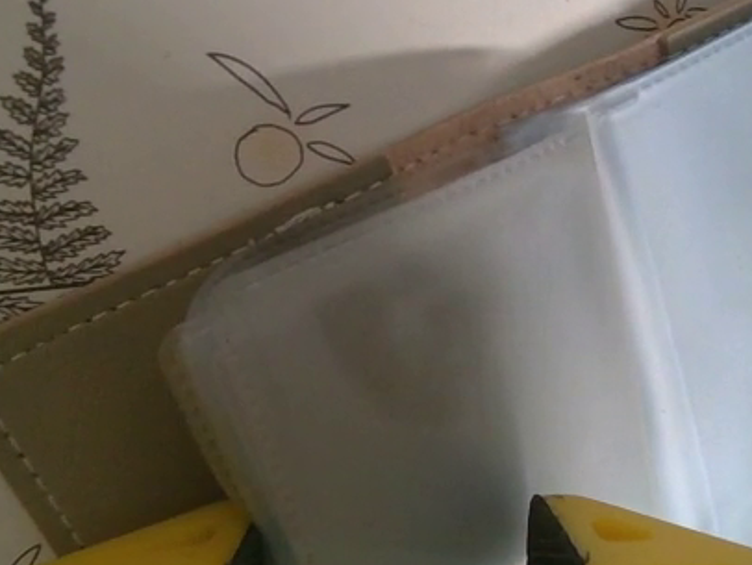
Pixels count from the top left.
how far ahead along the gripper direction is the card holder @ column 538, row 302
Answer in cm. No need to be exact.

2

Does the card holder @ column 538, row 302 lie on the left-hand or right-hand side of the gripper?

right

